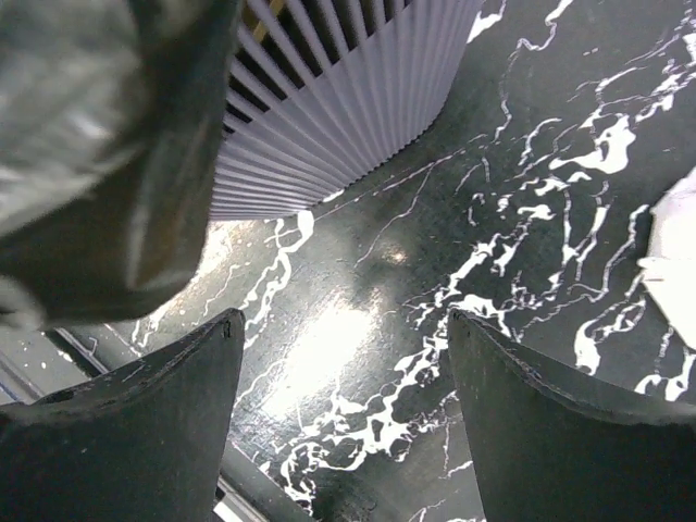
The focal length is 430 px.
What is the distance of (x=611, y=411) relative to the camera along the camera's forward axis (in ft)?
0.204

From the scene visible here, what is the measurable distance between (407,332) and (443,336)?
2.6 cm

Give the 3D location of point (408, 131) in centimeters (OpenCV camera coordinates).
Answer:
(3.7, -8.9, 28.3)

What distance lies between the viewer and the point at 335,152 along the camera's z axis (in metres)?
0.225

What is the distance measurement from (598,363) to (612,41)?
0.724 feet

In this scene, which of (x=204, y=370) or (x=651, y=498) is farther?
(x=204, y=370)

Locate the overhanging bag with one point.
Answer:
(99, 141)

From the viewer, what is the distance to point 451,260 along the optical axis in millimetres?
307

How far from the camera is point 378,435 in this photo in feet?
1.049

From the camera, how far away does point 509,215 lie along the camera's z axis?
0.300 meters

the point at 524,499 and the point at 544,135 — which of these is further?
the point at 544,135

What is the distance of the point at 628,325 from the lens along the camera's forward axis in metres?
0.292

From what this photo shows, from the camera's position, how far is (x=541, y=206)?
0.297m

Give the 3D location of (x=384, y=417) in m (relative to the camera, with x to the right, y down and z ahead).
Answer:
(0.024, 0.113, 0.319)

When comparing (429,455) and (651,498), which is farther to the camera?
(429,455)

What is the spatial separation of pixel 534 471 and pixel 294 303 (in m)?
0.256

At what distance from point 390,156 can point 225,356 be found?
21.5cm

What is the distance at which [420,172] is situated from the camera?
30.7 centimetres
